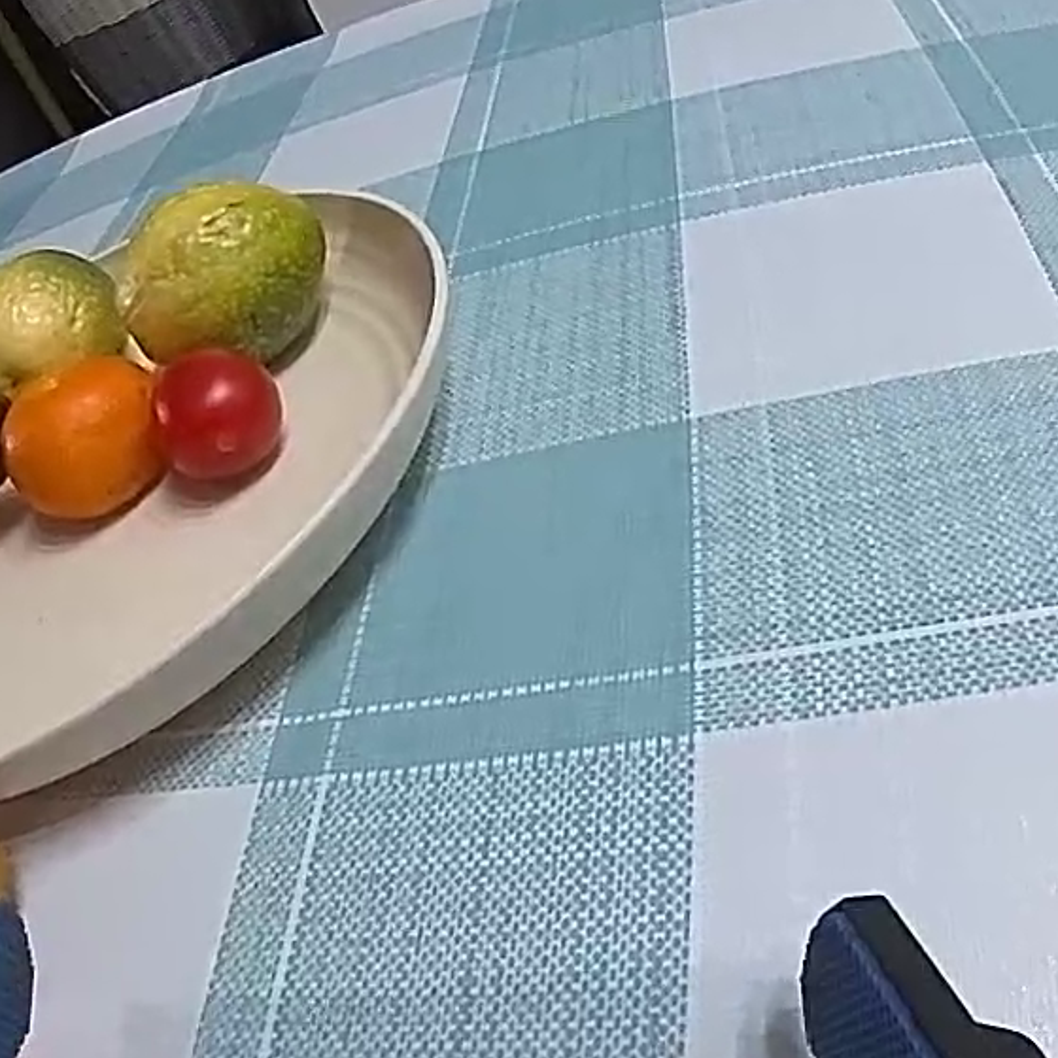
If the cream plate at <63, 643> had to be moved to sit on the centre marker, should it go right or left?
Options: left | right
right
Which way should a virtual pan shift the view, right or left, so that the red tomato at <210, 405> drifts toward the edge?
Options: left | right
right
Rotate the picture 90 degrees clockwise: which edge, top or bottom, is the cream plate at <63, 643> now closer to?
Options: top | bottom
top
